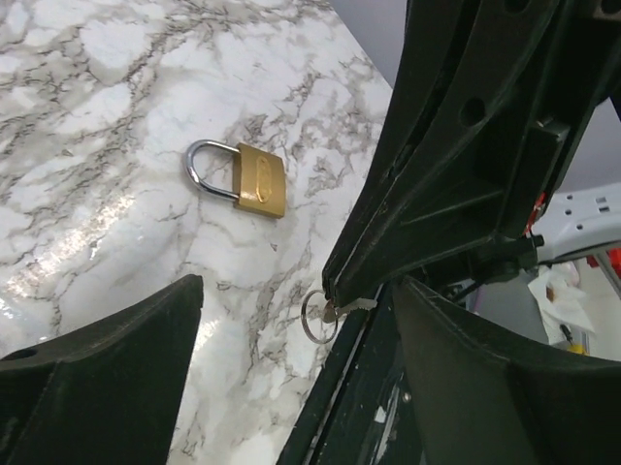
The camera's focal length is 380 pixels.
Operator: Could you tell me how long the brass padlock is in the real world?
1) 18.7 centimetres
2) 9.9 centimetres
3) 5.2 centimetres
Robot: 2
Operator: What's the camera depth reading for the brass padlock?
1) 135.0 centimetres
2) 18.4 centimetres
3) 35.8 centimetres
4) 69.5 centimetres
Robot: 3
